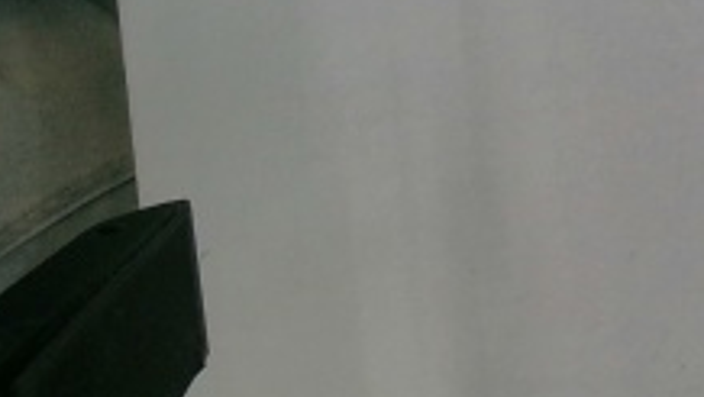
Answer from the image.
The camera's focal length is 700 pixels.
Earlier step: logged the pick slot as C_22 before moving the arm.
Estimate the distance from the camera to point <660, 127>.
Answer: Point <660, 127> sits about 234 millimeters away.
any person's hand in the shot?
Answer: No, none visible.
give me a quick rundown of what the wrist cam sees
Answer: A plain pale grey-white surface fills most of the view, with faint vertical shading. A dark angular piece, likely a gripper finger, sticks in at the lower left. Behind it at the upper left is a dim brownish-grey area with a line running across it.
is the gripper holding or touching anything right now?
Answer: I can't see anything held, and it's unclear whether the dark finger is touching the pale surface beside it.
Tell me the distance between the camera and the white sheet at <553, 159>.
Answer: 238 millimeters.
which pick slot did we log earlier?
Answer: C_22
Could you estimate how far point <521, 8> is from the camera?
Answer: It's 242 millimeters away.
